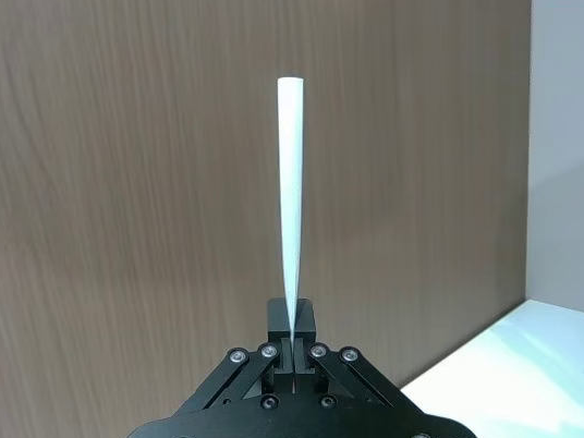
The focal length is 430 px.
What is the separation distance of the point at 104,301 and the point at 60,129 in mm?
114

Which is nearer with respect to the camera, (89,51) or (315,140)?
(89,51)

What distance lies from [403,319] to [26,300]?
0.388m

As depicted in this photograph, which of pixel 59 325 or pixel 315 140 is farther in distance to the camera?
pixel 315 140

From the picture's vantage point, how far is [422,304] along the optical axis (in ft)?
1.711

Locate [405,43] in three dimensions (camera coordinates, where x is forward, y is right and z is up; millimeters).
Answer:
(423, 111, 172)

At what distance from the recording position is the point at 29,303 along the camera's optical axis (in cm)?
25.4

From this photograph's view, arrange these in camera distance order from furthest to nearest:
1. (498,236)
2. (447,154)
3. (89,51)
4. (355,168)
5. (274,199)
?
(498,236) > (447,154) > (355,168) > (274,199) > (89,51)

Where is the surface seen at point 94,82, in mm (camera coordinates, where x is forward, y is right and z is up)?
(255, -120, 83)

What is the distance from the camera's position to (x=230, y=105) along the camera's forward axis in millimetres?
314

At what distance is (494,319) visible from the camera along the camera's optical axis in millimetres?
663

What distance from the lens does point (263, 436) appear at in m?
0.100

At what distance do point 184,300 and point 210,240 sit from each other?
4.9cm

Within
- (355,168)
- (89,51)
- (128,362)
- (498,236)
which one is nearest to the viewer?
(89,51)

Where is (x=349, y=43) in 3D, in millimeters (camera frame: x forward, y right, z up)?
(376, 50, 153)

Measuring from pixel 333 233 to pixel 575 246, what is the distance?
444mm

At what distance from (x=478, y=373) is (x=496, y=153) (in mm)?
286

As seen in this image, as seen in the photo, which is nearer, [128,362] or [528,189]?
[128,362]

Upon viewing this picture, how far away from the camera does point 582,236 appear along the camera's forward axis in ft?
2.062

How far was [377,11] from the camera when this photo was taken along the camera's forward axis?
1.284 feet

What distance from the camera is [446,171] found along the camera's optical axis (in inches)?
19.94

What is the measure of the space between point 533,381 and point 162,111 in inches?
20.58

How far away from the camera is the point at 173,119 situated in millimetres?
290
